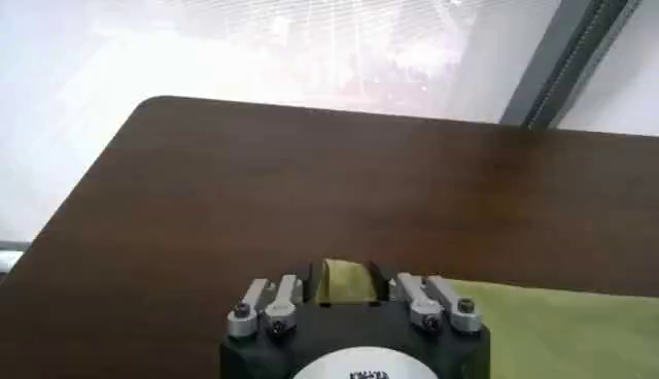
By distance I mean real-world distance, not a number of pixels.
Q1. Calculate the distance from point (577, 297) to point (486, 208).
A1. 3.5 inches

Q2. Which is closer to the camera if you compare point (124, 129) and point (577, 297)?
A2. Point (577, 297)

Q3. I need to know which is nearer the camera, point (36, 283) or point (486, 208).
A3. Point (36, 283)

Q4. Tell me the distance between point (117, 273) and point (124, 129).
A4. 6.7 inches

